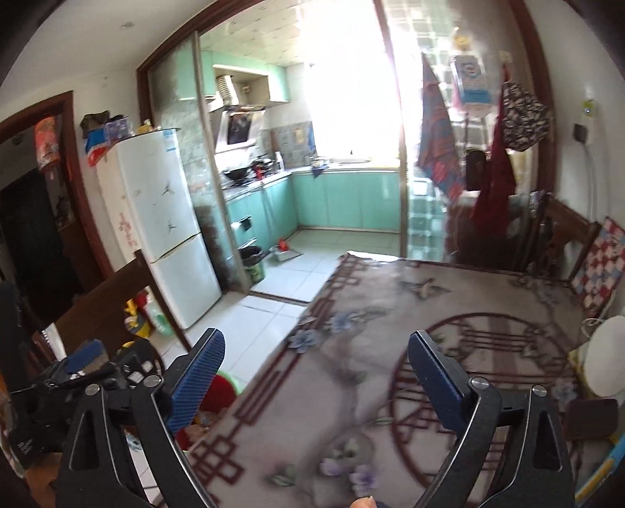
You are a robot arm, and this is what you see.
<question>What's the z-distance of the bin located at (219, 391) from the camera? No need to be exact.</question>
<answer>21 in</answer>
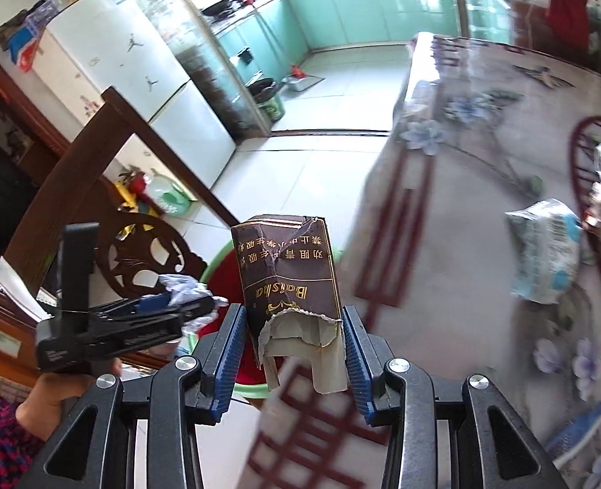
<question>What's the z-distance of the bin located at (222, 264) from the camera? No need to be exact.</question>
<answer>17 in</answer>
